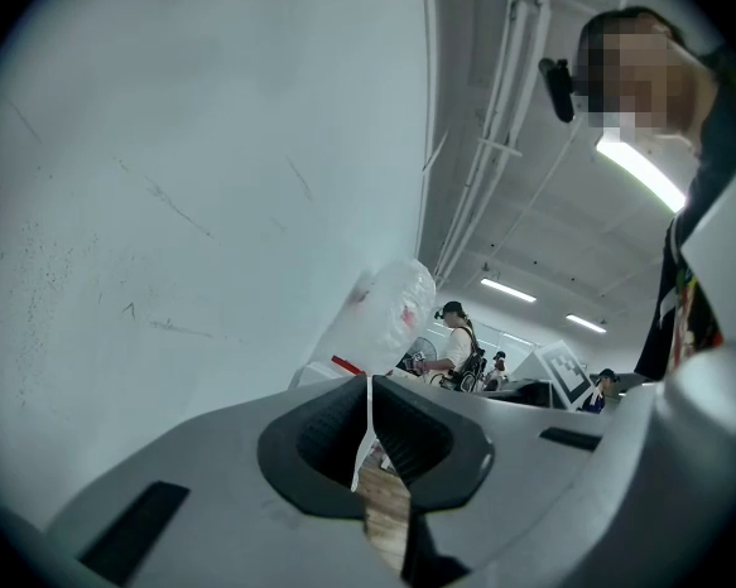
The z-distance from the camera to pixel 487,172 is 54.1 in.
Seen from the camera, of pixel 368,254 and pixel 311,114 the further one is pixel 368,254.
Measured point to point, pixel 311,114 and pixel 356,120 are 5.9 in apart.
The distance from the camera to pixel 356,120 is 12.6 in.
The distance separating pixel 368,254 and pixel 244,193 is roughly 21.4 in.
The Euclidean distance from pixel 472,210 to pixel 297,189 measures 86.0 in.
